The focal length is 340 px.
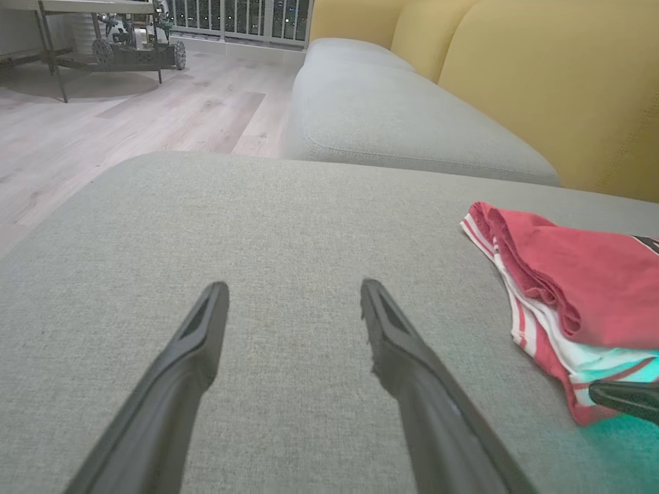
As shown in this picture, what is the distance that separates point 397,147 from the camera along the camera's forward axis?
2.207ft

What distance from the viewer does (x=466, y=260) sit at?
1.002ft

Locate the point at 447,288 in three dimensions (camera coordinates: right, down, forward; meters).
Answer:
(0.092, 0.033, 0.274)

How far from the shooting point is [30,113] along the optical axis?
145.2cm

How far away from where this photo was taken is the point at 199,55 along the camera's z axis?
328.0 centimetres

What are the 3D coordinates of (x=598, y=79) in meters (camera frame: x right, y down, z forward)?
(0.547, -0.342, 0.728)

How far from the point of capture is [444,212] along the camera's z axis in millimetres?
374

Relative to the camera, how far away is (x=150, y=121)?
62.50 inches

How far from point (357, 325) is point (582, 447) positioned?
14.5 cm

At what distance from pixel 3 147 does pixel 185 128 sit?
0.73 m

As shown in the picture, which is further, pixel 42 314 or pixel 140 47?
pixel 140 47

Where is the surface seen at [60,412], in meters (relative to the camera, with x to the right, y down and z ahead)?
(-0.142, 0.088, 0.156)

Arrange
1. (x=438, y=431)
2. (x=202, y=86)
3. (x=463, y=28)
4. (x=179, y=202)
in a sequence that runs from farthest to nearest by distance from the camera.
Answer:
(x=202, y=86)
(x=463, y=28)
(x=179, y=202)
(x=438, y=431)

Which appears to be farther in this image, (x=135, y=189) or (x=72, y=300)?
(x=135, y=189)

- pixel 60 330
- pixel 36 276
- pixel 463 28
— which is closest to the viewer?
pixel 60 330

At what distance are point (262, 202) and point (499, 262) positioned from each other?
225mm

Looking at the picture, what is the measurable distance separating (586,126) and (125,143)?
1.53m

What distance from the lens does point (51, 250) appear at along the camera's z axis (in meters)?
0.25

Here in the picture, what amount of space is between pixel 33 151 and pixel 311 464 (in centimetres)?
157.2

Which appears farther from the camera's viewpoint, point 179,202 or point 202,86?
point 202,86

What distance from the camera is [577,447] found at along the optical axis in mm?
195

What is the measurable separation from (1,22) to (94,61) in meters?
0.62

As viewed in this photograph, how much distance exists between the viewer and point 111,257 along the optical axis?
250 mm
